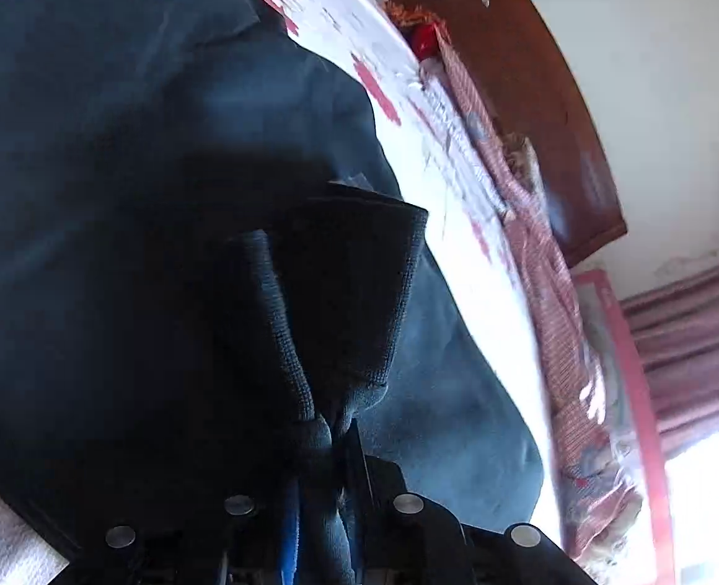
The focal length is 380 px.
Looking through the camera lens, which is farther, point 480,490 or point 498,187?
point 498,187

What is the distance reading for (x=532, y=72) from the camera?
1528 millimetres

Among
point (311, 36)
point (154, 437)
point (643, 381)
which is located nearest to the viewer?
point (154, 437)

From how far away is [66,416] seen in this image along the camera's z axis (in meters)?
0.069

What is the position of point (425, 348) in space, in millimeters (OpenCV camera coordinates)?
(36, 30, 202)

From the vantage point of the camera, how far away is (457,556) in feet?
0.174

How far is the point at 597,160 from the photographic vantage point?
1736 mm

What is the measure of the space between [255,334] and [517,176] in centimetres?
155.0

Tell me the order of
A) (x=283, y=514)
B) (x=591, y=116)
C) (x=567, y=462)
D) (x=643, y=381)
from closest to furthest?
(x=283, y=514) → (x=567, y=462) → (x=643, y=381) → (x=591, y=116)

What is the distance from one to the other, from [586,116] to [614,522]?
1.853 metres

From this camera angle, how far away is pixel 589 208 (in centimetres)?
190.0

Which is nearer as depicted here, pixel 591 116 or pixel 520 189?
pixel 520 189

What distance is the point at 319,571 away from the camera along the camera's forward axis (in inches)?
4.16

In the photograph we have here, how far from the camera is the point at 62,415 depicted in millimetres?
68

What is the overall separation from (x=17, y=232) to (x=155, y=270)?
44 mm

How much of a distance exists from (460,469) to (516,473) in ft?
0.256

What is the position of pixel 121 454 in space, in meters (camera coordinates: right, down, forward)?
(-0.060, 0.040, 0.076)

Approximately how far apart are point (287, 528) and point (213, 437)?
46 millimetres

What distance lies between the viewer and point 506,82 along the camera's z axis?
5.177 feet

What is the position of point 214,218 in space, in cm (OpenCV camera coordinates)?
(-5.0, -2.7, 12.6)

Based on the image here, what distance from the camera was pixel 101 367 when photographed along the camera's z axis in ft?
0.262

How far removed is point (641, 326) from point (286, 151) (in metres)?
2.713

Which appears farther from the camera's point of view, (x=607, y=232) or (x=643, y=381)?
(x=607, y=232)
